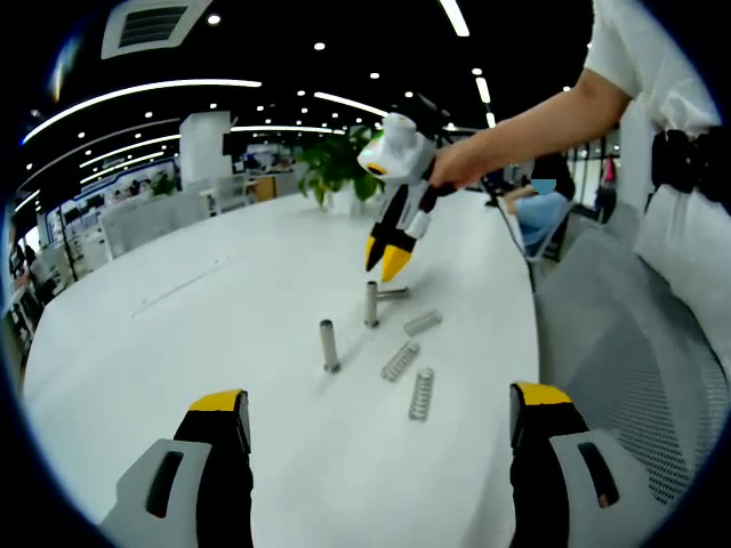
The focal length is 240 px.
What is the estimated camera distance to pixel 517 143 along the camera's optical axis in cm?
22.5

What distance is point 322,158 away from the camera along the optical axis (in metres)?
0.699

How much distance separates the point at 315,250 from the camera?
50.7 cm

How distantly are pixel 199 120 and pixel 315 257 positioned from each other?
5.872 metres

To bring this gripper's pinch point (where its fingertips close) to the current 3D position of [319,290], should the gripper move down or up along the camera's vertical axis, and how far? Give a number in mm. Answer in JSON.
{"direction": "up", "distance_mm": 40}

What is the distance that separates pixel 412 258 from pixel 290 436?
38.8 cm

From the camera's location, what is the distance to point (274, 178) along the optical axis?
3.849 meters

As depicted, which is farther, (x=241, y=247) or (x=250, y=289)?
(x=241, y=247)

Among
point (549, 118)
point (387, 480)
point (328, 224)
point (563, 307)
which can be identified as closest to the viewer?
point (387, 480)

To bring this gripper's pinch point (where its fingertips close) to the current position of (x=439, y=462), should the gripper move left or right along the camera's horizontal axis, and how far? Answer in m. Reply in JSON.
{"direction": "right", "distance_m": 0.045}

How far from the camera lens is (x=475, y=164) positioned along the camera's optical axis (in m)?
0.261

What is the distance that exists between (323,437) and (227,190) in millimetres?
3257

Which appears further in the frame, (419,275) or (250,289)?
(419,275)

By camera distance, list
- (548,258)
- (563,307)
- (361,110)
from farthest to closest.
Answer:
(361,110), (548,258), (563,307)

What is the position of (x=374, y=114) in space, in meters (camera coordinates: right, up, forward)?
(-0.034, 4.044, 4.998)

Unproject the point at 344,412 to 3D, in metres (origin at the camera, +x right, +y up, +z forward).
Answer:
(-0.027, -0.115, 0.184)

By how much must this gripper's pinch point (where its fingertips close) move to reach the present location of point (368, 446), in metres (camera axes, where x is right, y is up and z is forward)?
(-0.009, -0.072, 0.040)

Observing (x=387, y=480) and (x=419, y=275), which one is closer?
(x=387, y=480)

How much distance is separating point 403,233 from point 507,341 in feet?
0.616

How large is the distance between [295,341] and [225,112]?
631.4 centimetres

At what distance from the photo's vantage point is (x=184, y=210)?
79.3cm

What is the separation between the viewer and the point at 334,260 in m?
0.462

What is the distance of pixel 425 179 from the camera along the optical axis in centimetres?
27.2

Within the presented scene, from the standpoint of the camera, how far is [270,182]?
12.622 feet

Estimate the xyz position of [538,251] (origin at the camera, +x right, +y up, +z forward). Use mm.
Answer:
(791, 131, 981)

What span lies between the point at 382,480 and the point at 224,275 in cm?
42.8

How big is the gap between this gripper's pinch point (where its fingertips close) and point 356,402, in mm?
96
